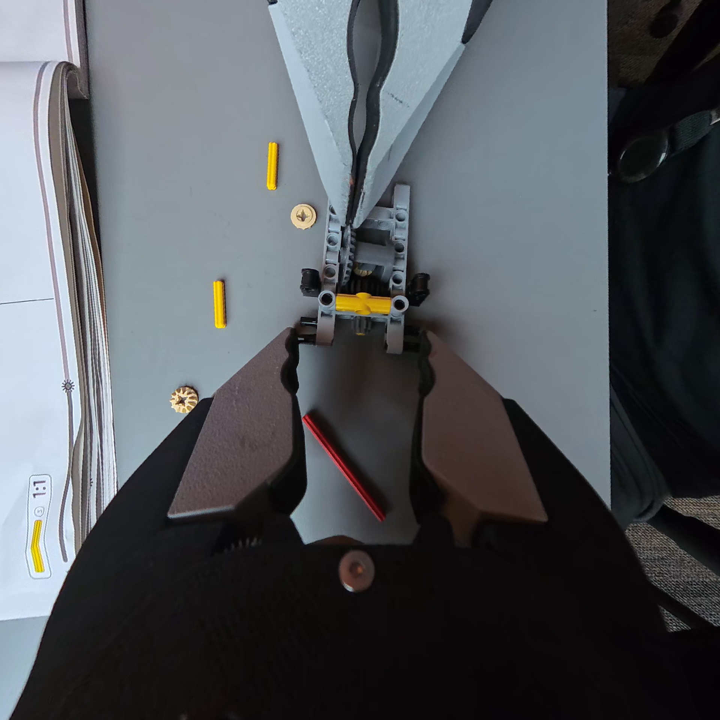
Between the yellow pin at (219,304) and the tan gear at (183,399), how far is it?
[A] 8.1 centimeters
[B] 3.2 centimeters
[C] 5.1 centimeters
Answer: C
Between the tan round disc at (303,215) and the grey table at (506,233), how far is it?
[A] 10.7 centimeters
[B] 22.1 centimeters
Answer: A
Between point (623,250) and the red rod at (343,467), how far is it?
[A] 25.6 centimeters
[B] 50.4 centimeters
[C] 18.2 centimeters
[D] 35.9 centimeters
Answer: A
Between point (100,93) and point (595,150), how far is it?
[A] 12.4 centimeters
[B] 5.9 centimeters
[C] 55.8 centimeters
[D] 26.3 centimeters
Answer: D
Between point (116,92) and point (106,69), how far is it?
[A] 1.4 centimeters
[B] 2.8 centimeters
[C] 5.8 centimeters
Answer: A
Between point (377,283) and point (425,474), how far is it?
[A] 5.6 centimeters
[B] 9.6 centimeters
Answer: B
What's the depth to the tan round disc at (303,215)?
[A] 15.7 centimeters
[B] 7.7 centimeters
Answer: A
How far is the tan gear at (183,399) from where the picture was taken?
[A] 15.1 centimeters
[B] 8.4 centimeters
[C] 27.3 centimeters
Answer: A
